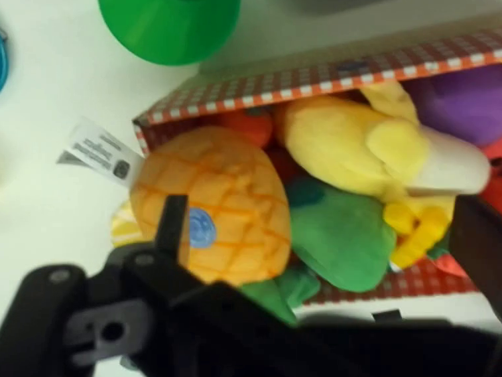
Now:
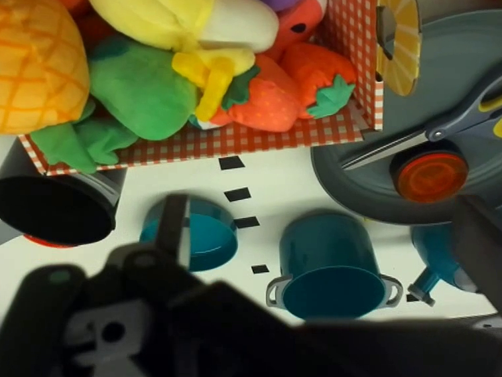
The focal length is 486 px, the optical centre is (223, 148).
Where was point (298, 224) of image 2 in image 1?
hidden
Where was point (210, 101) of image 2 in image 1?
[415, 249]
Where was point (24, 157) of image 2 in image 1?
hidden
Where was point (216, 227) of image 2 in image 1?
hidden
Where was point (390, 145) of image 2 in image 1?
out of view
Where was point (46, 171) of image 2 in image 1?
hidden
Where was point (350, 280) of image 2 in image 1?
out of view
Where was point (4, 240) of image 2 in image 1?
hidden
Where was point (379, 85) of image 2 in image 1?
out of view
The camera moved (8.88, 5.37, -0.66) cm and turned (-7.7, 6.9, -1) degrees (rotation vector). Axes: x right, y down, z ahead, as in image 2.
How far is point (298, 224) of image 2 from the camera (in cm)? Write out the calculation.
Same point in image 1: hidden, so can't triangulate
Estimated depth ≈ 56.6 cm
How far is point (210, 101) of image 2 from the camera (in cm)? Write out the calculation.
Same point in image 1: (415, 249)
Lens distortion: small
Corrected for the turn = (415, 249) rotated by (7.7, -6.9, 1) degrees = (346, 182)
Disparity in x = 346 - 210 = 136 px
Pixels from centre = 346 - 223 = 123 px
Depth = (focal length × move right - pixels from centre × move ahead) / disparity = (486 × 8.88 - 123 × (-0.66)) / 136 = (4315.68 - (-81.18)) / 136 = 4396.86 / 136 = 32.3 cm
